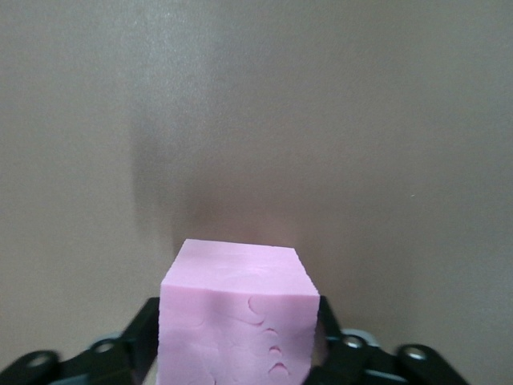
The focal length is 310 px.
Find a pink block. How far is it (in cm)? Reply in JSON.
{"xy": [237, 318], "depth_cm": 11.4}
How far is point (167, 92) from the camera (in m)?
0.164
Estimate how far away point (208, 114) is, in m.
0.166
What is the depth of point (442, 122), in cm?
17.2
